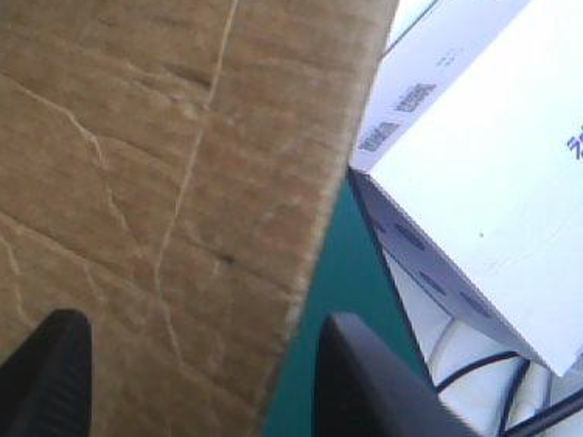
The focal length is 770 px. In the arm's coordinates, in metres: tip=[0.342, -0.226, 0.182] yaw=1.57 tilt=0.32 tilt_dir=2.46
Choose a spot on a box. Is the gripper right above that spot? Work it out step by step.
Box: at (524, 179)
Where the gripper would land: (122, 224)
Gap right in the image ≈ 0.136 m
Gap up in the image ≈ 0.013 m
Image right, in the arm's axes = (cos(yaw), sin(yaw)) = (cos(1.57), sin(1.57)) = (0.001, 1.000)
Image up, in the arm's axes = (-sin(yaw), cos(yaw)) = (-1.000, 0.001)
Move = gap right × image right + gap up × image up = 0.136 × (0.001, 1.000) + 0.013 × (-1.000, 0.001) = (-0.013, 0.136) m
New position = tip + move = (0.342, -0.226) + (-0.013, 0.136) = (0.329, -0.090) m
Length of the move = √((-0.013)² + 0.136²) = 0.137 m
Lined up (within 0.02 m)? 0.137 ≥ 0.02, so no
